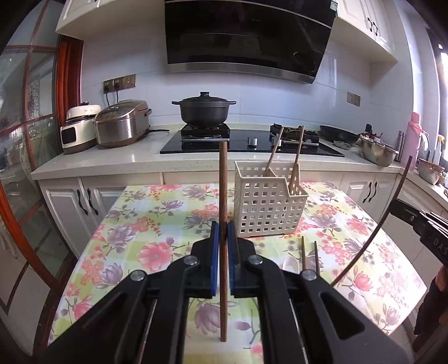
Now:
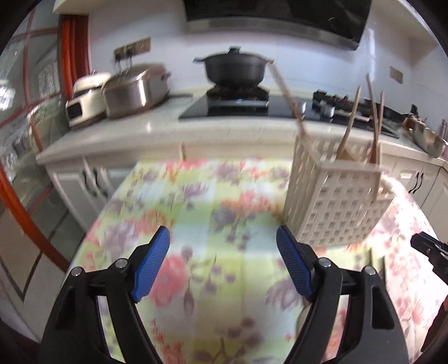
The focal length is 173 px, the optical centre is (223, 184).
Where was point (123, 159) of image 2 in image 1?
[113, 183]
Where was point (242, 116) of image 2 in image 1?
[207, 151]
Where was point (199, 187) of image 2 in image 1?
[176, 202]
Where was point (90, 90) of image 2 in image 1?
[83, 119]
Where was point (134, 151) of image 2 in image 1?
[122, 177]
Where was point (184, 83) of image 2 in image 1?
[162, 119]
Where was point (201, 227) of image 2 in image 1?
[178, 226]
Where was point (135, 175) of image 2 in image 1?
[127, 194]
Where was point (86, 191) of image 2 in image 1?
[78, 208]
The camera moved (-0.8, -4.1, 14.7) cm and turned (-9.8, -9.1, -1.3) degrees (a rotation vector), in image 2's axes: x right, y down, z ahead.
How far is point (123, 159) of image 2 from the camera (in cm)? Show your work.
Match in image 1: (113, 183)
Lens distortion: too large to triangulate
Depth by eye ≈ 45.7 cm
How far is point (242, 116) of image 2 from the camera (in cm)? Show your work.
Match in image 1: (207, 151)
Lens distortion: small
Corrected for the turn = (207, 151) rotated by (9.8, 9.1, 1.3) degrees = (236, 119)
Disparity in x = 236 - 242 = -6 px, too small to triangulate
Depth by eye ≈ 43.1 cm
